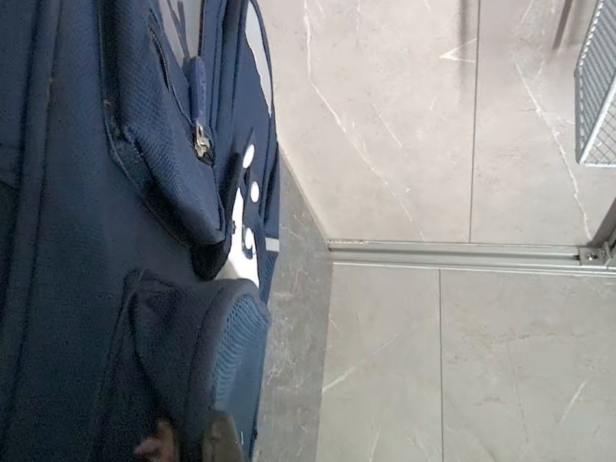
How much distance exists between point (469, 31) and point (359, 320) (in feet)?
1.759

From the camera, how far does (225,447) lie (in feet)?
0.264

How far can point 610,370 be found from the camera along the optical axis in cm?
77.4

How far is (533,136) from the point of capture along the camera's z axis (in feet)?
1.936

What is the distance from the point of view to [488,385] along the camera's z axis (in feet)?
2.609

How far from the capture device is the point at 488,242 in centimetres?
84.3

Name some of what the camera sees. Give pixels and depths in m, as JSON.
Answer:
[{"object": "bag", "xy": [11, 233], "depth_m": 0.071}]

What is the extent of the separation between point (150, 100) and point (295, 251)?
544mm

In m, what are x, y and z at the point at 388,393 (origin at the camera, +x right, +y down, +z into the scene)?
(0.122, 0.254, 0.817)

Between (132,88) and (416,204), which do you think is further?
(416,204)

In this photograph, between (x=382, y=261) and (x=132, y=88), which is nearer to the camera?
(x=132, y=88)

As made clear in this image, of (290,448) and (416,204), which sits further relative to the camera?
(416,204)

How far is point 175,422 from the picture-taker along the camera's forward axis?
76 millimetres

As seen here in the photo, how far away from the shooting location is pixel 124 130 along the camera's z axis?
97 millimetres

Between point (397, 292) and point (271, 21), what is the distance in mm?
563

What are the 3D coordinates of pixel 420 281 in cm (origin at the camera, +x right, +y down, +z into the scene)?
(18.9, 8.2, 88.2)

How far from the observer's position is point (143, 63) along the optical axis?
10.1cm

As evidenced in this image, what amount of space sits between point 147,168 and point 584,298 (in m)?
0.847
